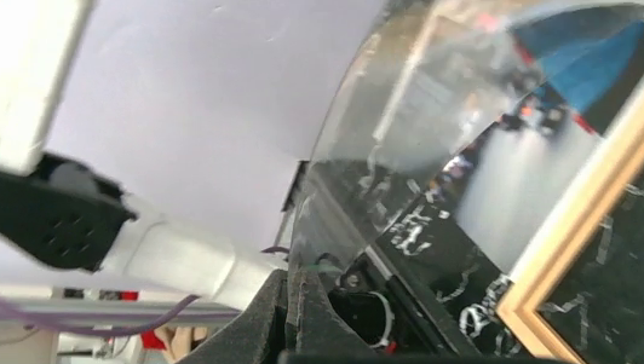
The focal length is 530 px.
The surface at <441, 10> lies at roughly 61.4 cm from the camera.
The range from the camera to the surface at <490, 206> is 50.4 cm.
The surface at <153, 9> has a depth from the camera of 65.4 cm.
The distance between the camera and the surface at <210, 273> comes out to 47.5 cm.
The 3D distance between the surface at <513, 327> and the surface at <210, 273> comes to 27.4 cm.
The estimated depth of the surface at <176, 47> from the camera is 68.7 cm.
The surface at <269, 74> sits 75.1 cm from the camera.
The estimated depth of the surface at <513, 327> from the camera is 45.0 cm.
